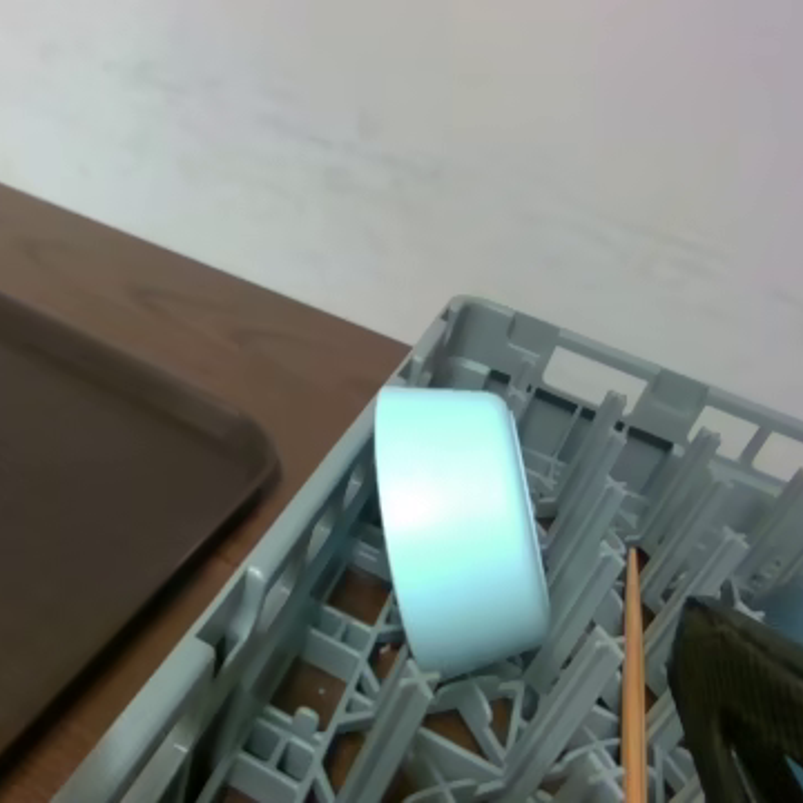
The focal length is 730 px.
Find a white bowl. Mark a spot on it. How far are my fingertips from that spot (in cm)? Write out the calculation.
Where the fingertips would meet: at (301, 663), depth ≈ 9.5 cm
White bowl: at (456, 511), depth ≈ 24.3 cm
Forward = object depth − fingertip depth = 24.3 − 9.5 = 14.8 cm
Right of the fingertips ≈ 5.2 cm
Down from the fingertips ≈ 0.3 cm
Straight-line distance = √(forward² + right² + down²) = √(14.8² + 5.2² + 0.3²) = 15.7 cm
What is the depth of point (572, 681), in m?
0.246
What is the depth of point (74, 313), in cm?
52.6
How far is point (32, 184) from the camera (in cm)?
70.6
